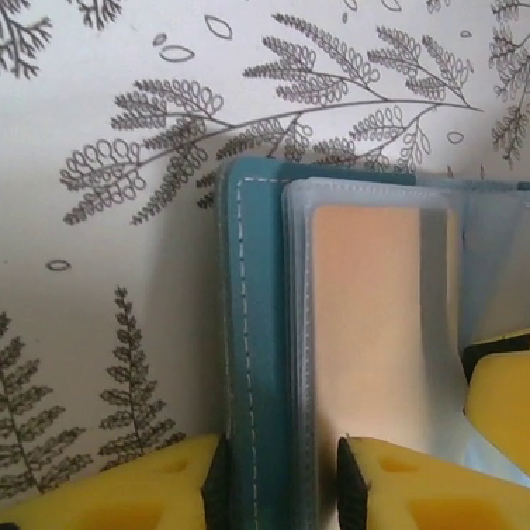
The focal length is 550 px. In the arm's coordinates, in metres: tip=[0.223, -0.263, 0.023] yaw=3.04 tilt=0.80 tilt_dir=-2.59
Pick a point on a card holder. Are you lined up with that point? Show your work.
Card holder: pixel (252, 346)
Where the gripper would land if it went straight down: (288, 461)
Offset right in the image ≈ -0.009 m
Offset up in the image ≈ 0.021 m
Image right, in the arm's axes = (cos(yaw), sin(yaw)) = (cos(3.04), sin(3.04)) = (-0.995, 0.101)
Image up, in the arm's axes = (-sin(yaw), cos(yaw)) = (-0.101, -0.995)
Move = offset right × image right + offset up × image up = -0.009 × (-0.995, 0.101) + 0.021 × (-0.101, -0.995) = (0.007, -0.022) m
Target = tip + move = (0.223, -0.263) + (0.007, -0.022) = (0.230, -0.285) m
Length of the move = √(0.007² + (-0.022)²) = 0.023 m
Lined up (within 0.02 m)? 0.023 ≥ 0.02, so no
